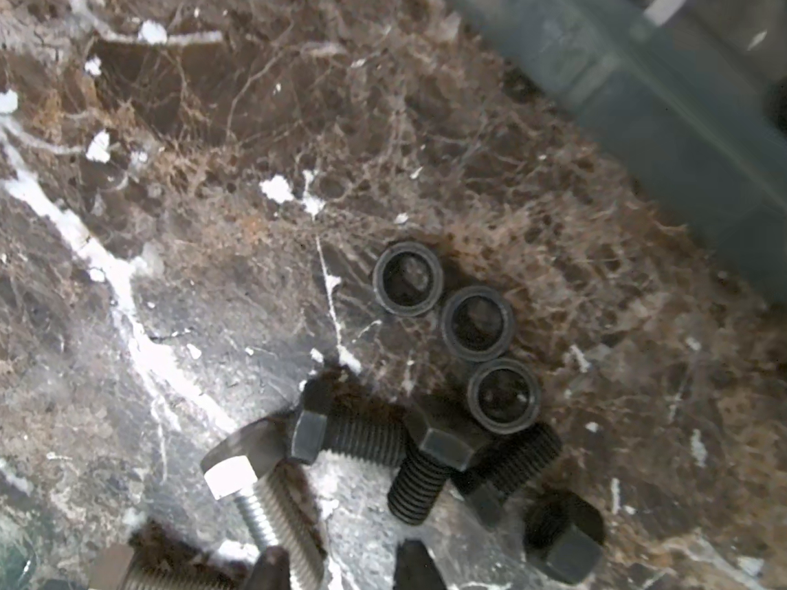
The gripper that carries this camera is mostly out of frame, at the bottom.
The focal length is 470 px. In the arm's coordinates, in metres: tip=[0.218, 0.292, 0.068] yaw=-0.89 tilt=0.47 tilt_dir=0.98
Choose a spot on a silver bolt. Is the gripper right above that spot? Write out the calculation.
Silver bolt: at (240, 467)
Where the gripper would land: (364, 466)
Offset right in the picture ~ -0.033 m
Offset up in the picture ~ 0.006 m
Picture right, in the arm's axes = (cos(yaw), sin(yaw)) = (cos(-0.89), sin(-0.89)) = (0.629, -0.777)
Picture up, in the arm's axes = (-sin(yaw), cos(yaw)) = (0.777, 0.629)
Move = offset right * picture right + offset up * picture up = -0.033 * (0.629, -0.777) + 0.006 * (0.777, 0.629) = (-0.016, 0.029) m
Goal = tip + move = (0.218, 0.292) + (-0.016, 0.029) = (0.202, 0.321) m
Length of the move = sqrt((-0.016)**2 + 0.029**2) = 0.033 m
Lined up (within 0.02 m)? 0.033 >= 0.02, so no
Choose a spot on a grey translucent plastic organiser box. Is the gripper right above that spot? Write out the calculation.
Grey translucent plastic organiser box: at (643, 89)
Where the gripper would land: (364, 466)
Offset right in the picture ~ 0.062 m
Offset up in the picture ~ 0.091 m
Picture right, in the arm's axes = (cos(yaw), sin(yaw)) = (cos(-0.89), sin(-0.89)) = (0.629, -0.777)
Picture up, in the arm's axes = (-sin(yaw), cos(yaw)) = (0.777, 0.629)
Move = offset right * picture right + offset up * picture up = 0.062 * (0.629, -0.777) + 0.091 * (0.777, 0.629) = (0.110, 0.009) m
Goal = tip + move = (0.218, 0.292) + (0.110, 0.009) = (0.328, 0.301) m
Length of the move = sqrt(0.110**2 + 0.009**2) = 0.110 m
Lined up (within 0.02 m)? 0.110 >= 0.02, so no
